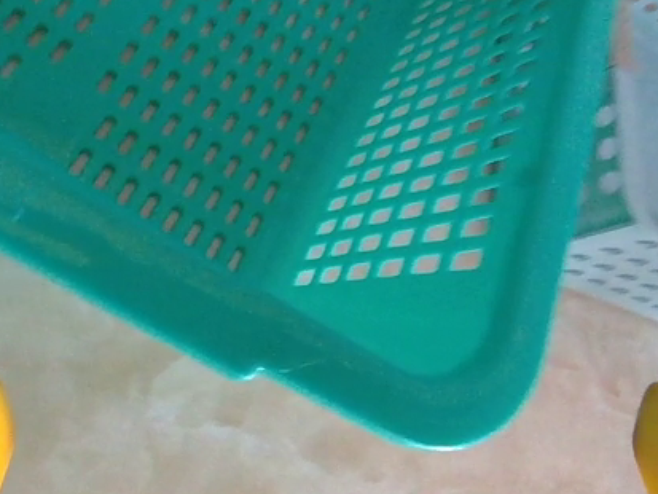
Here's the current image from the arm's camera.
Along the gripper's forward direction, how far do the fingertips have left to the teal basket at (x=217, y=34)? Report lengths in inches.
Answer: 7.0 in from the fingertips.
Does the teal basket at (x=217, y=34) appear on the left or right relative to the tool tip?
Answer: Confirmed: left.
